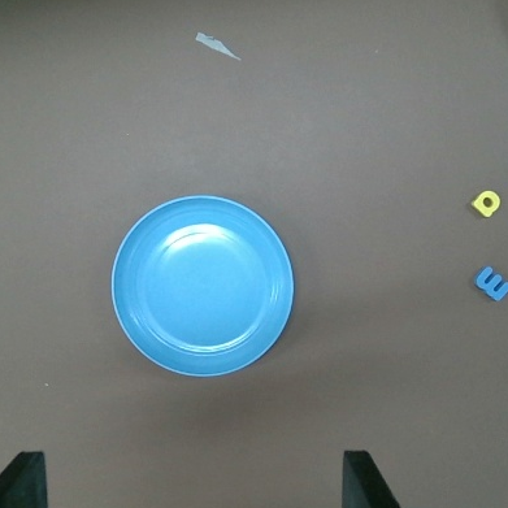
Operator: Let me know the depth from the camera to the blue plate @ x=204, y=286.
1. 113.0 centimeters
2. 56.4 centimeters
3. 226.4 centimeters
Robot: 2
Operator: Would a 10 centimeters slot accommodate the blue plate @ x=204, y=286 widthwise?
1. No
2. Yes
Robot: 1
